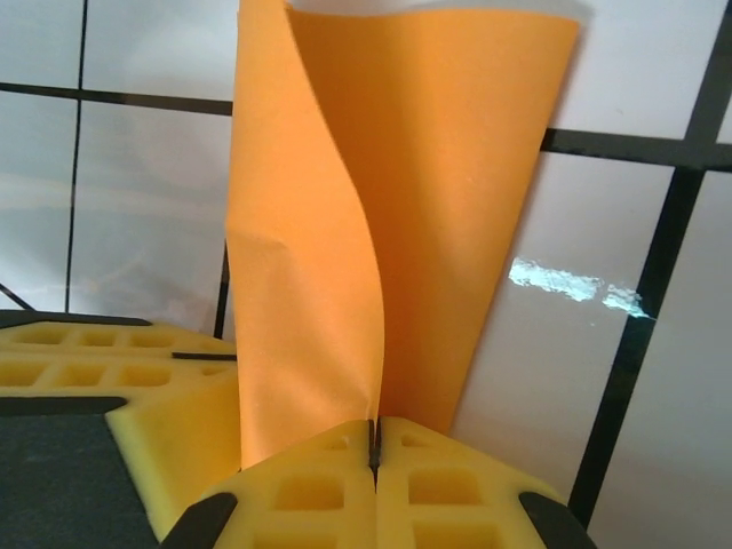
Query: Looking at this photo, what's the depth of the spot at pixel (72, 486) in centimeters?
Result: I'd say 8.2 centimetres.
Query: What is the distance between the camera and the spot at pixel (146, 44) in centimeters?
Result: 14.6 centimetres.
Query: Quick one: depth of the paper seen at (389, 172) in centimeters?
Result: I'd say 8.8 centimetres.
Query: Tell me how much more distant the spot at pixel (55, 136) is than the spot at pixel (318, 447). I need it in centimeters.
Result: Close to 11.0 centimetres.
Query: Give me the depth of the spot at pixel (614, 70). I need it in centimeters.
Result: Maybe 7.2 centimetres.
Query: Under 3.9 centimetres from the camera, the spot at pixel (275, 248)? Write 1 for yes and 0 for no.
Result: 0
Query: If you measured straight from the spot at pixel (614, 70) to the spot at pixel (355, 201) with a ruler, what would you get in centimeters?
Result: My estimate is 4.9 centimetres.
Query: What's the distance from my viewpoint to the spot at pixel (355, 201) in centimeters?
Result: That's 8.8 centimetres.
